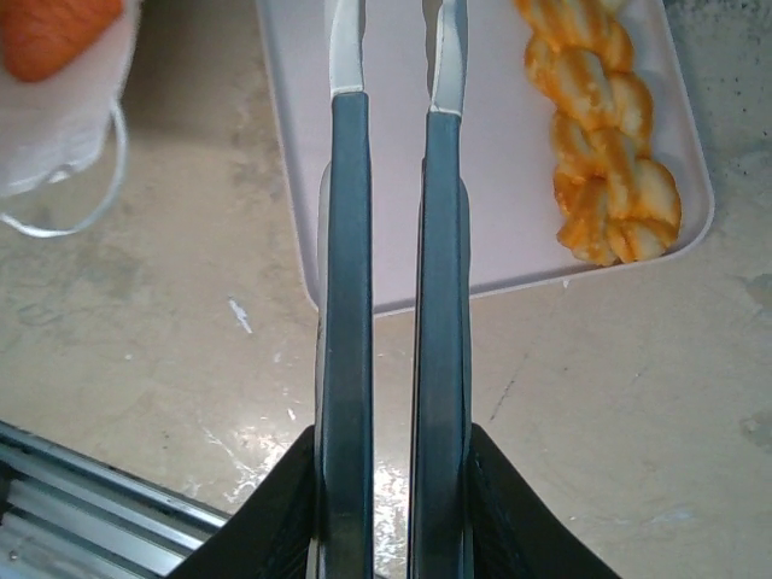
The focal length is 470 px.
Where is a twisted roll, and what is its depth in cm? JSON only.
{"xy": [618, 199], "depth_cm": 28.1}
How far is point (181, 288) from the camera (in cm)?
38.5
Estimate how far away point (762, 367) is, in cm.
27.9
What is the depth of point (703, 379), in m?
0.287
